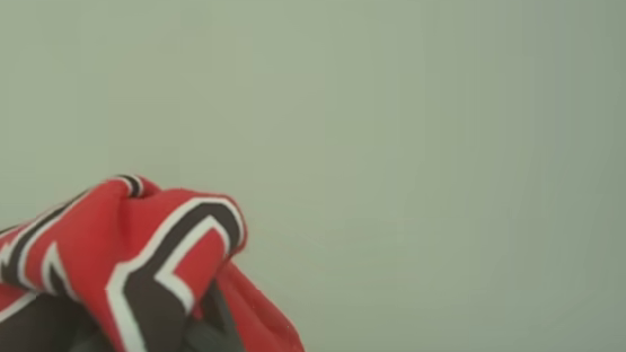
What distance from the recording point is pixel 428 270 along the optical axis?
1.672 ft

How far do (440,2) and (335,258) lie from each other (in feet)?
0.711

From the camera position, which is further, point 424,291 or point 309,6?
point 424,291

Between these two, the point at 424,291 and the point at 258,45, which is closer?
the point at 258,45

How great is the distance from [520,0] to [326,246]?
0.232 meters

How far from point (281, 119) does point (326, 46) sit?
64mm

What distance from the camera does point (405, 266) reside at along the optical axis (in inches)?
19.96

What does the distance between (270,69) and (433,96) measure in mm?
126

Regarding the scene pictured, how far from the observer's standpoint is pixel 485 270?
20.19 inches

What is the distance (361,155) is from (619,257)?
233mm

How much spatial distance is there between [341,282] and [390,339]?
7.6 centimetres

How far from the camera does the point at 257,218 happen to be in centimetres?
48.3

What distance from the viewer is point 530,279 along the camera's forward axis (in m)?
0.518

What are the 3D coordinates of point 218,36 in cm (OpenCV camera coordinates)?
(-7.4, -10.8, 43.4)

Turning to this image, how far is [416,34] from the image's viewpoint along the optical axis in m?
0.446

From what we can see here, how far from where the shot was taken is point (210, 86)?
445 mm

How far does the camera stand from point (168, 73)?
0.439m

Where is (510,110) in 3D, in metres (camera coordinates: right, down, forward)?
(0.145, -0.049, 0.470)

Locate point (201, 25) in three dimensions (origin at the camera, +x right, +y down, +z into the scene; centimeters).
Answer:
(-8.6, -11.7, 43.0)

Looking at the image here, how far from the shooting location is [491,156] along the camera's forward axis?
0.480 meters
